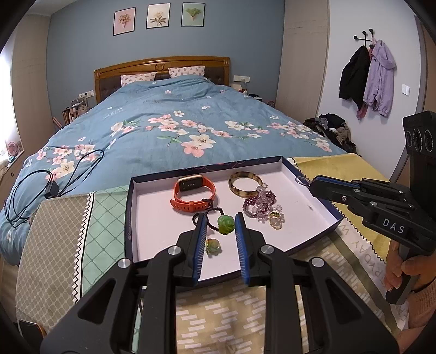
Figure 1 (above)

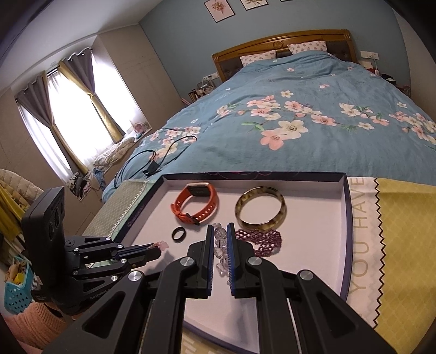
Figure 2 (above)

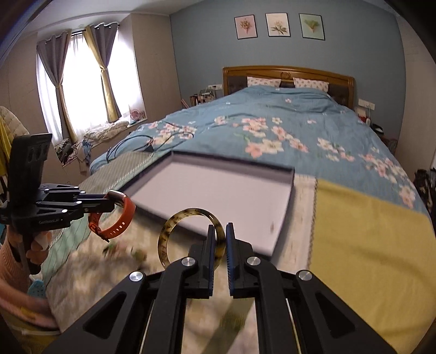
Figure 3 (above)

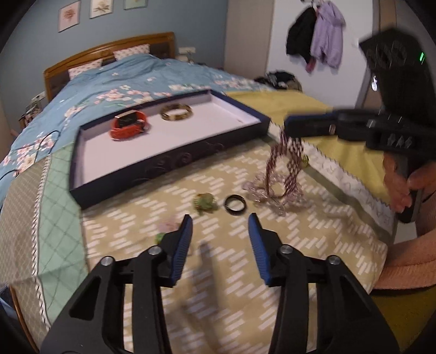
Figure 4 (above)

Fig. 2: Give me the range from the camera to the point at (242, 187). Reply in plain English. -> Approximately 22.8 cm.
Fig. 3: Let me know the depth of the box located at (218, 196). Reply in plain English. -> 29.5 cm, roughly.
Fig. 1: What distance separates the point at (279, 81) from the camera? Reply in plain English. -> Around 227.8 cm.
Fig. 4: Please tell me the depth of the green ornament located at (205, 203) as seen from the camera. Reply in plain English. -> Estimated at 16.0 cm.
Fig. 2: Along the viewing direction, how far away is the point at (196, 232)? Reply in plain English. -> Approximately 21.5 cm.
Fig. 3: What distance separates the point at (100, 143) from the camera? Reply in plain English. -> The depth is 171.7 cm.
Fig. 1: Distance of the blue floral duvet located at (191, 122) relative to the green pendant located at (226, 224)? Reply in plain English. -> That's roughly 71.9 cm.
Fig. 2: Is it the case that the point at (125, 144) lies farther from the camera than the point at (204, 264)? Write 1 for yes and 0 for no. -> 1
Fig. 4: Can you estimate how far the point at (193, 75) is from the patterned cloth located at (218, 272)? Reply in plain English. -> It's about 117.4 cm.
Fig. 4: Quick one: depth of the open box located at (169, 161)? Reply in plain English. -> Depth: 18.5 cm.
